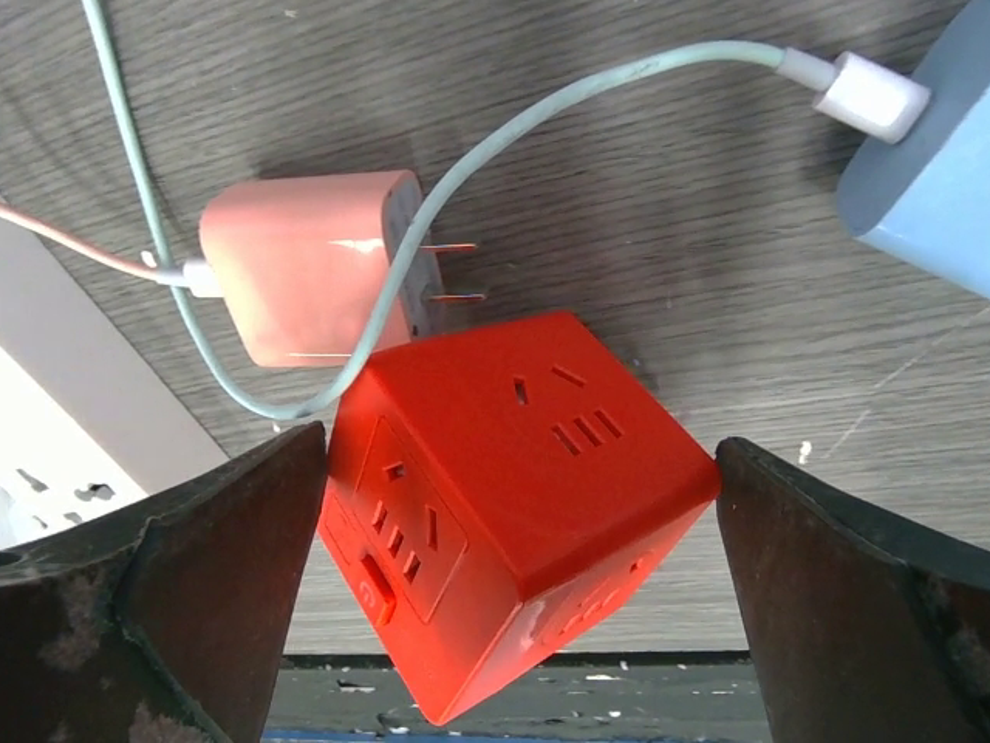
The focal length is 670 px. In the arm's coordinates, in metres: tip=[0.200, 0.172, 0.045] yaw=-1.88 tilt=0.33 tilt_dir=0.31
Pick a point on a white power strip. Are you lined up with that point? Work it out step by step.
White power strip: at (0, 355)
Spot straight below the gripper: (517, 449)
Gap right in the image ~ -0.136 m
Gap up in the image ~ 0.005 m
Image right, in the arm's axes = (cos(yaw), sin(yaw)) = (cos(-1.88), sin(-1.88)) = (-0.304, -0.953)
Image up, in the arm's axes = (-sin(yaw), cos(yaw)) = (0.953, -0.304)
Move = gap right * image right + gap up * image up = -0.136 * (-0.304, -0.953) + 0.005 * (0.953, -0.304) = (0.046, 0.128) m
New position = tip + move = (0.200, 0.172) + (0.046, 0.128) = (0.246, 0.300) m
Length of the move = sqrt(0.046**2 + 0.128**2) = 0.136 m
Lined up (within 0.02 m)? 0.136 >= 0.02, so no
